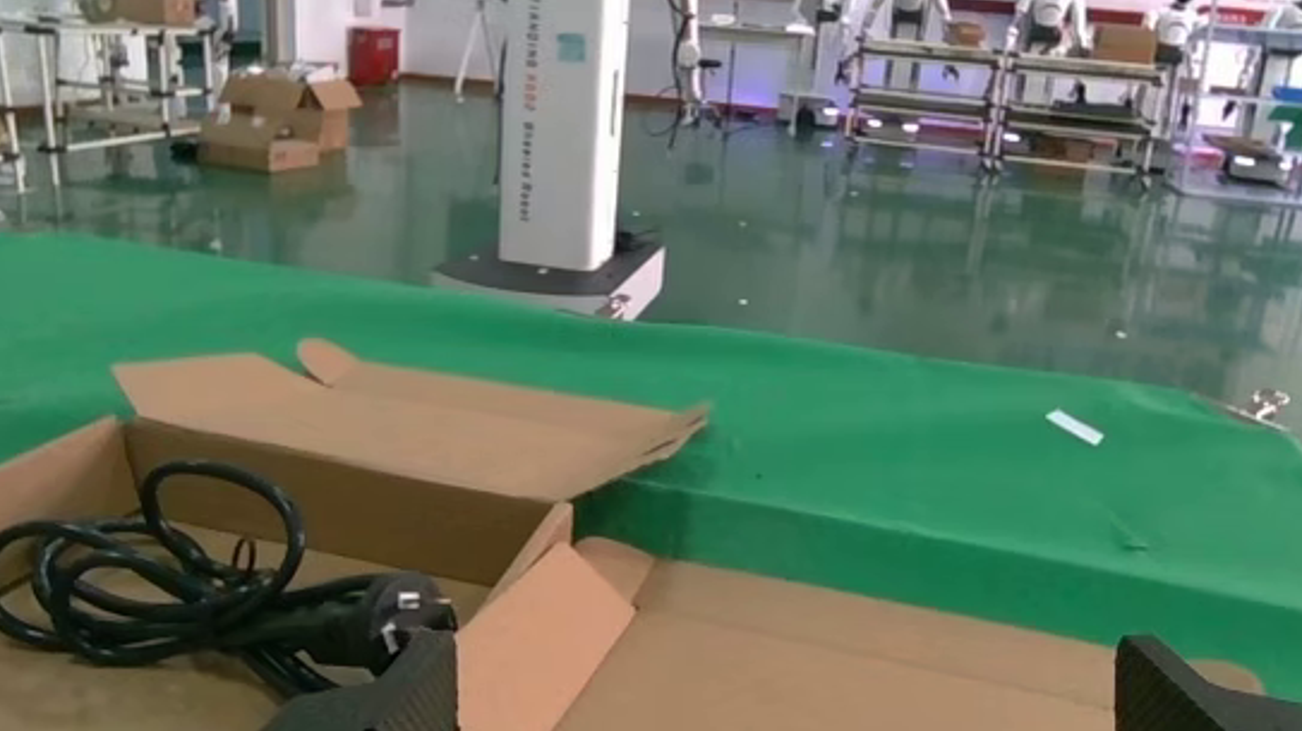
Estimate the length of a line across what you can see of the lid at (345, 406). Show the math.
True size ~ 31.9 cm
Edges: (121, 366), (652, 461)
Apparent size = sqrt((652 - 121)**2 + (461 - 366)**2) = 539 px
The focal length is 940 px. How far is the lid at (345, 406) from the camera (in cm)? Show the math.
Distance = focal length * true size / apparent size = 940 * 31.9 / 539 = 55.6 cm
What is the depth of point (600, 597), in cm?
41.8
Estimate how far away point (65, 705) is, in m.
0.360
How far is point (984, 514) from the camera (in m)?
0.544
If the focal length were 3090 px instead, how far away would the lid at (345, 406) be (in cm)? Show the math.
Distance = focal length * true size / apparent size = 3090 * 31.9 / 539 = 182.9 cm
